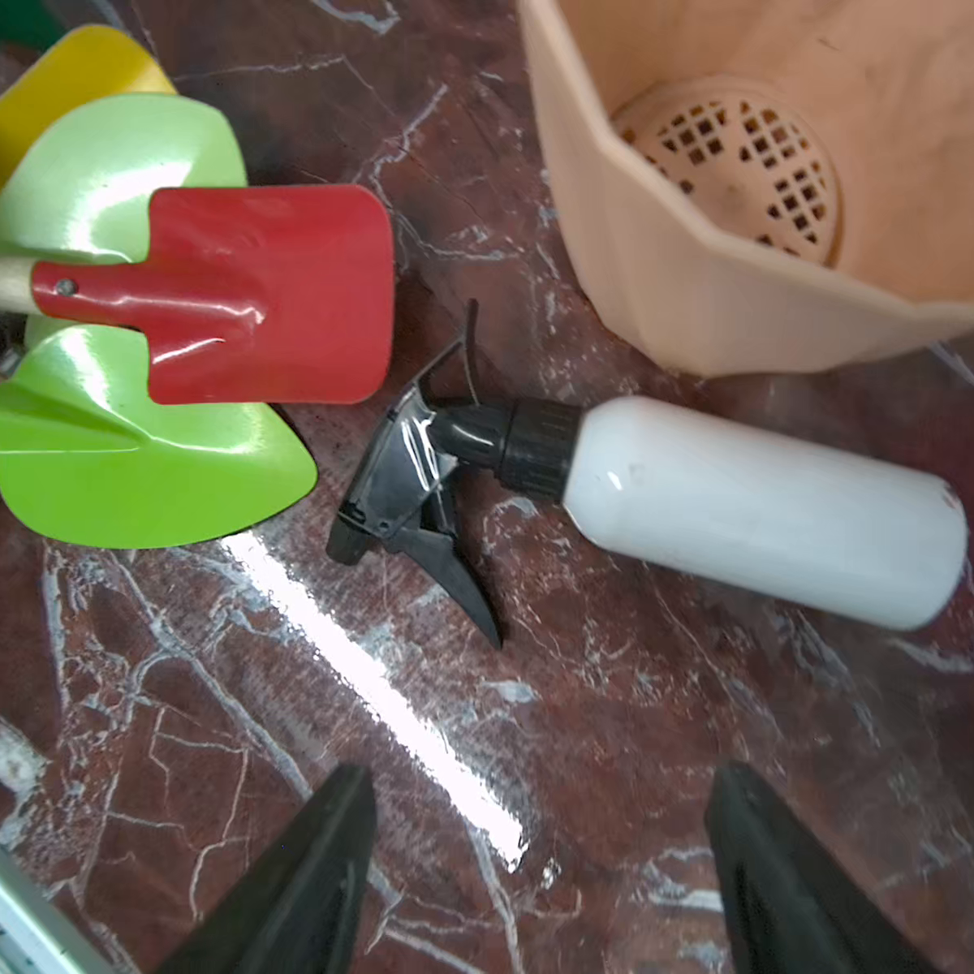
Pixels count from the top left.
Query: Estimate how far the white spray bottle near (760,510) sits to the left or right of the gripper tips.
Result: Best guess: 6.4 cm right.
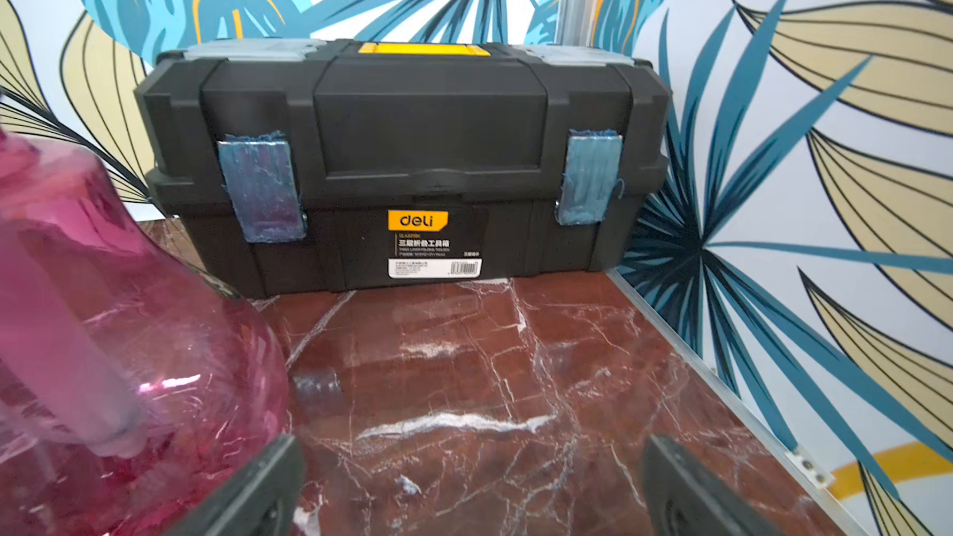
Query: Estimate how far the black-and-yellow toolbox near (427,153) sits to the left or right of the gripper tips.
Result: Best guess: 3.5 cm left.
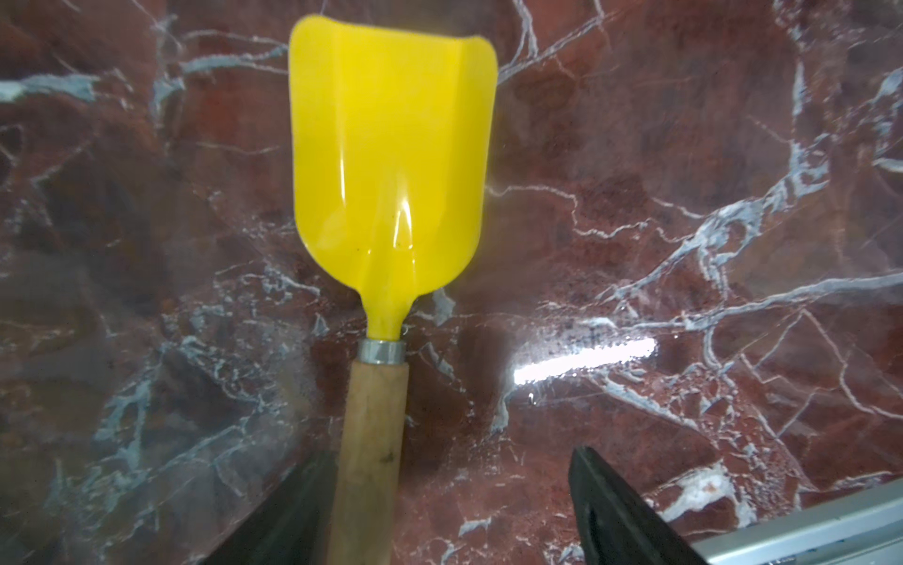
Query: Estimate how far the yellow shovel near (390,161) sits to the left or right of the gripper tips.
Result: Best guess: 2.1 cm left.
